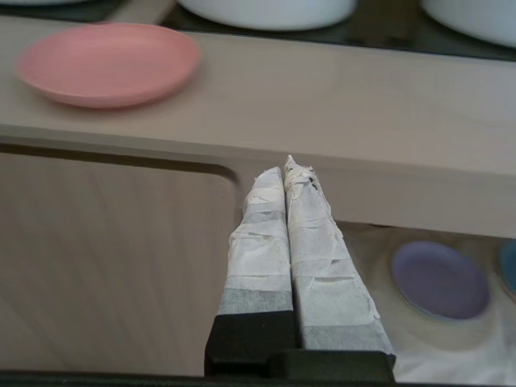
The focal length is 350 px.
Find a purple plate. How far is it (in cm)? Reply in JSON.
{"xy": [439, 279], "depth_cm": 72.4}
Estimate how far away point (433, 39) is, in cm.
55.3
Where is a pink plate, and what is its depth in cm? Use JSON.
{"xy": [109, 62], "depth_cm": 44.2}
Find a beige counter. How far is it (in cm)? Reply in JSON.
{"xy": [393, 113], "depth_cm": 39.5}
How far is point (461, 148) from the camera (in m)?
0.35
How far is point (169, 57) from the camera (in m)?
0.45
